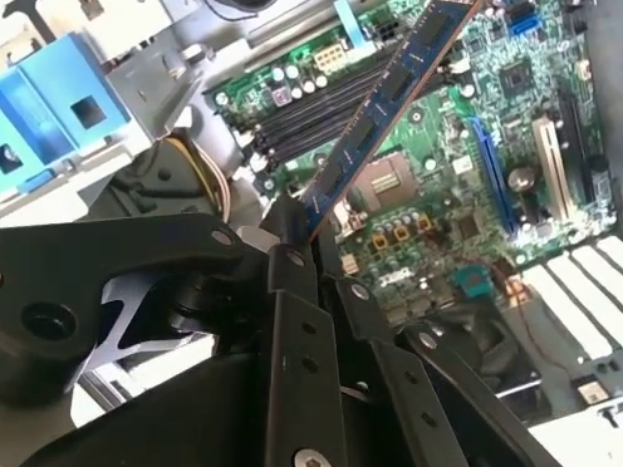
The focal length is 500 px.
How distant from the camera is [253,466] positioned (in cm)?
6.3

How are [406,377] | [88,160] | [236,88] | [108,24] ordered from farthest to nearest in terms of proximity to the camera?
[236,88]
[88,160]
[108,24]
[406,377]

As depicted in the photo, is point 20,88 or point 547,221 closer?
point 20,88

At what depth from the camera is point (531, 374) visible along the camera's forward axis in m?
0.303

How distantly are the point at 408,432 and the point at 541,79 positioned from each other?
34.2 cm

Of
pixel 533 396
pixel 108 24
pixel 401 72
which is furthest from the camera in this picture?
pixel 533 396

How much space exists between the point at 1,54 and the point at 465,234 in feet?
1.108

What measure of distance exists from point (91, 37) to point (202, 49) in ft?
0.460

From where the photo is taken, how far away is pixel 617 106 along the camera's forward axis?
0.347 metres

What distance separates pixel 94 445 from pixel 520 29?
354mm

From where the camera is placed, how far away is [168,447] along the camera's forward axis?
6.3cm

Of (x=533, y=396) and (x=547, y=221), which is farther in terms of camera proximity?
(x=547, y=221)

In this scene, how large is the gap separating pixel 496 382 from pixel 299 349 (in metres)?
0.266

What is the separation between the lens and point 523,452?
8.9 centimetres

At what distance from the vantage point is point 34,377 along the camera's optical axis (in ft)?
0.205

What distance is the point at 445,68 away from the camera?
337mm

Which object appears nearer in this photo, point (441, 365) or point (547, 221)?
point (441, 365)

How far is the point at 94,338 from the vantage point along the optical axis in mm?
69

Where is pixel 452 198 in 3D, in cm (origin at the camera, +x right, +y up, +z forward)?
(10.9, 2.7, 39.4)

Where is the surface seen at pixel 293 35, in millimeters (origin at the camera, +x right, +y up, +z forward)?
(-13, 134, 338)

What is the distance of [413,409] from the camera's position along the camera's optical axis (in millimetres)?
81

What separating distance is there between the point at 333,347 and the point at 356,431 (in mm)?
15

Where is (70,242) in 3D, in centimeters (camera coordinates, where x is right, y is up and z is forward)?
(-4.1, -0.2, 8.2)
